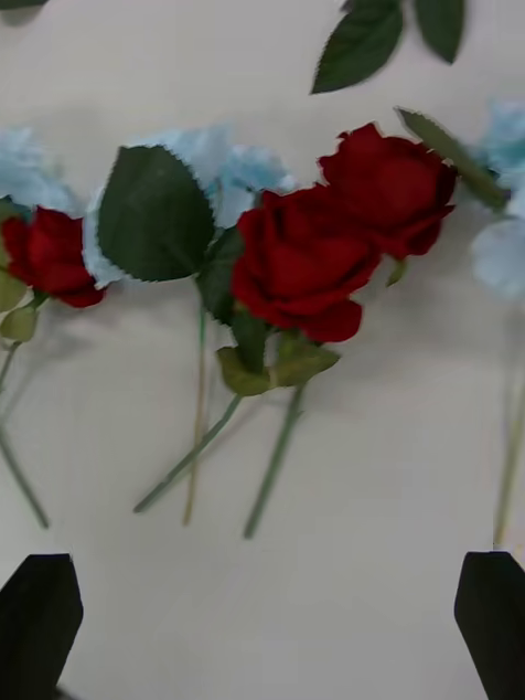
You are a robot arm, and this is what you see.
**How far away does pixel (60, 59) sit from the point where this was shot? (Unit: centimetres)**
42

**Which of pixel (158, 77) or pixel (327, 99) is the shorter distance from the camera?**
pixel (327, 99)

**What's the distance to pixel (485, 207) from the camera position? (Unit: centimetres)**
28

**Distance, pixel (158, 77) to pixel (327, 99)? (Unit: centimetres)**
16

**Pixel (373, 98) closer than 19 centimeters to the lens? Answer yes or no.**
No

**What's the 3D distance pixel (382, 594) to pixel (485, 207)? (Unit: centimetres)**
28

**I'd like the distance from the camera to pixel (307, 465). (Unit: centimetres)**
33

**From the camera, how far is pixel (382, 594)? (Unit: centimetres)**
31

